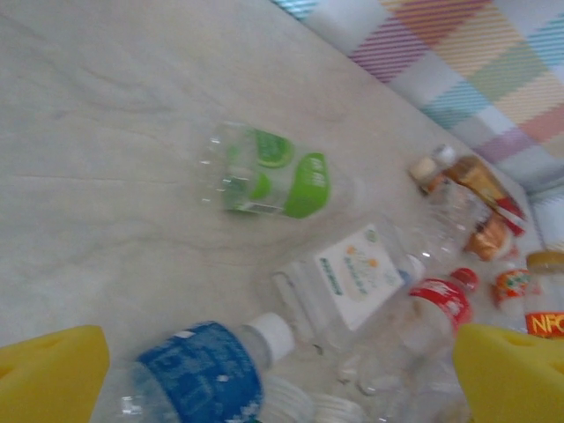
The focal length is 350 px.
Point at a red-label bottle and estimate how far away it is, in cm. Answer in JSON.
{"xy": [441, 300], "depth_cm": 32.2}
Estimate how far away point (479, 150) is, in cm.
69.1
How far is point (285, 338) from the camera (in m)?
0.222
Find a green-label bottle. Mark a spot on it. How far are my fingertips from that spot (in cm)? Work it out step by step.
Where the fingertips would meet: pixel (279, 343), depth ~ 9.3 cm
Green-label bottle: pixel (273, 172), depth ~ 25.4 cm
Ahead = object depth - fingertip depth = 25.4 - 9.3 = 16.1 cm
Right of the fingertips ~ -0.3 cm
Down from the fingertips ~ -6.5 cm
Straight-line distance = sqrt(ahead**2 + right**2 + down**2) = sqrt(16.1**2 + (-0.3)**2 + (-6.5)**2) = 17.4 cm
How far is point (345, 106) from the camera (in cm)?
45.3
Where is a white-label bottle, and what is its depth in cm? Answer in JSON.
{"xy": [357, 273], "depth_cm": 27.5}
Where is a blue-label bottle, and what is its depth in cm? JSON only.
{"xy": [198, 370], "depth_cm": 17.0}
